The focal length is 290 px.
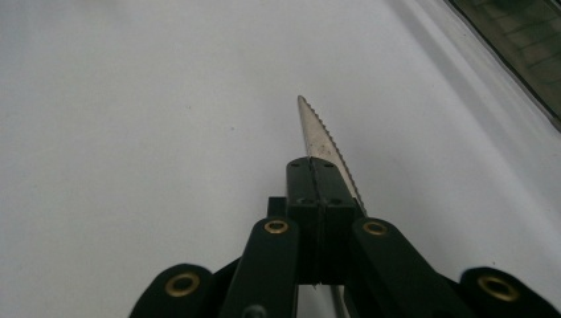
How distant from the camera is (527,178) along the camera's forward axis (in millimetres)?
116

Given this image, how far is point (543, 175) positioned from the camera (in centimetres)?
11.7

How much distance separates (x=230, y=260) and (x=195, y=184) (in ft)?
0.107

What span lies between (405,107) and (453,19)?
0.203 ft

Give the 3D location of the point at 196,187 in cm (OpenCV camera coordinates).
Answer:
(-3.3, 1.1, 11.4)

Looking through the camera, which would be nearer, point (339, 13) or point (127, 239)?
point (127, 239)

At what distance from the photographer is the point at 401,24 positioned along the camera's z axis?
14.5cm

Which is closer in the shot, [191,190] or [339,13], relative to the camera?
[191,190]

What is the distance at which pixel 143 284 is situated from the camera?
3.98 inches

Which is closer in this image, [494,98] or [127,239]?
[127,239]

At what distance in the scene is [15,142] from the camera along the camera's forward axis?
12.1cm

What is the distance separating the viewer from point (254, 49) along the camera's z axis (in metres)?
0.139

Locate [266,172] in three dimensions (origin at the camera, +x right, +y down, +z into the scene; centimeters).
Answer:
(-0.6, 0.6, 11.7)

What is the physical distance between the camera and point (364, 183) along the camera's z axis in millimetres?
115

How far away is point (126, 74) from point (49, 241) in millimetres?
76

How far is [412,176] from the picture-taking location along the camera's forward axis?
0.382 ft

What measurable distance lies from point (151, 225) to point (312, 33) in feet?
0.375
